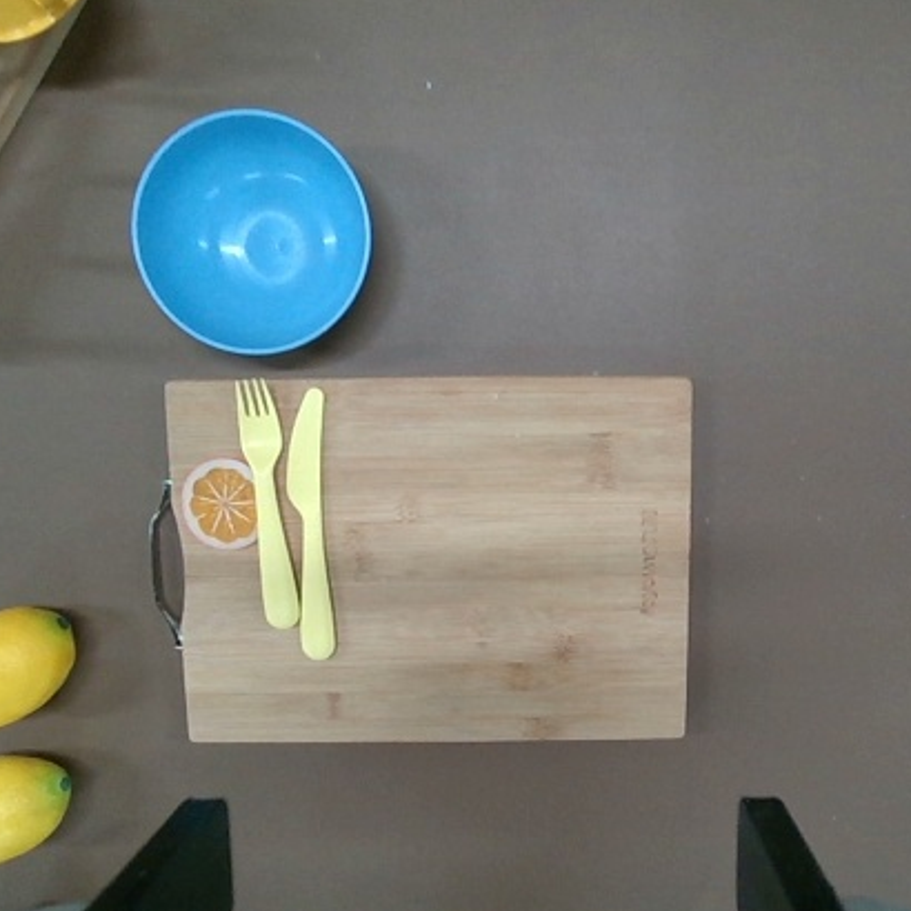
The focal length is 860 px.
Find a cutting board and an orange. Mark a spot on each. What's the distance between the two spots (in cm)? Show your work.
Cutting board: at (512, 514), depth ≈ 55.0 cm
Orange: at (218, 494), depth ≈ 54.3 cm
Difference across the image ≈ 18.6 cm
Depth difference = 55.0 − 54.3 = 0.7 cm
Straight-line distance = √(difference across the image² + depth difference²) = √(18.6² + 0.7²) = 18.6 cm
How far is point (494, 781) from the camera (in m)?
0.59
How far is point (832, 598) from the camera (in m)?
0.57
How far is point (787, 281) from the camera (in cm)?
54.6
